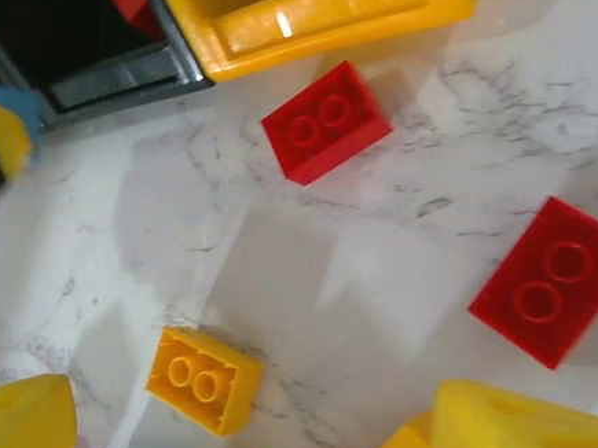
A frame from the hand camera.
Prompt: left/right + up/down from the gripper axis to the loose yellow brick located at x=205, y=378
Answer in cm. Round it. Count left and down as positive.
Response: (+2, +10)

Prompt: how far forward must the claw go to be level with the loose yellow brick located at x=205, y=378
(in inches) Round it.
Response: 5

